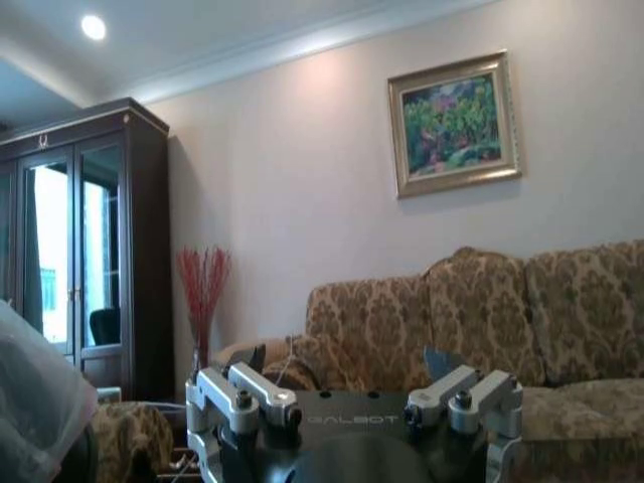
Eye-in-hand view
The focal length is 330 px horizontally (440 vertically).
At what distance from the camera does the spot at pixel <426, 312> appear? Give it in feet. Answer: 6.0 feet
Compute the depth of the spot at pixel <489, 24> in camera coordinates. Give it in feet. Answer: 7.2 feet
Distance of the spot at pixel <464, 97> from the lens? Give it in feet. Answer: 7.1 feet
how far is the spot at pixel <218, 278> from the spot at pixel <425, 262> in real life
Give it in feet. Answer: 4.8 feet
